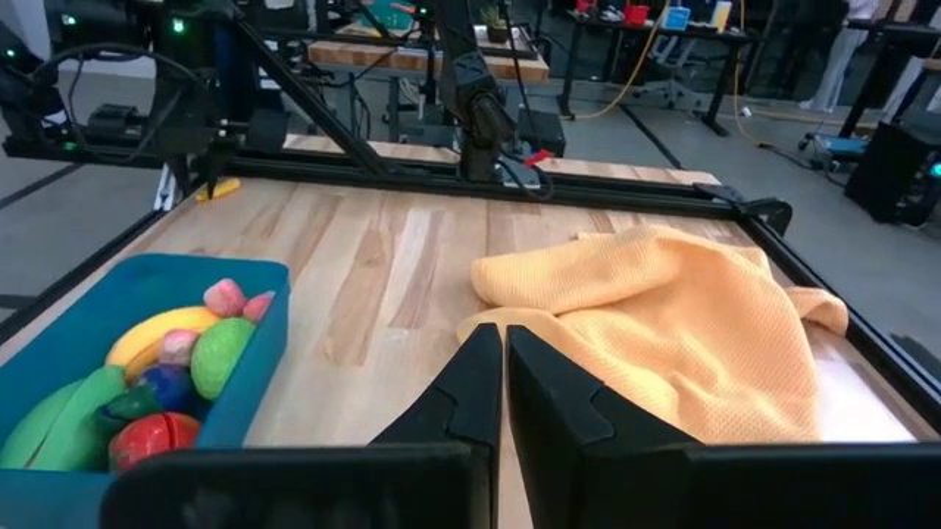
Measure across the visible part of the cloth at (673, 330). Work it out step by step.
Physical size ≈ 28.4 cm
Edge pixels: (472, 279), (814, 367)
Size in the image = √((814 − 472)² + (367 − 279)²) = 353 px
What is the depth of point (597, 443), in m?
0.059
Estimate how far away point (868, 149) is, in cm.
291.4
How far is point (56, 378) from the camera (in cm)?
29.1
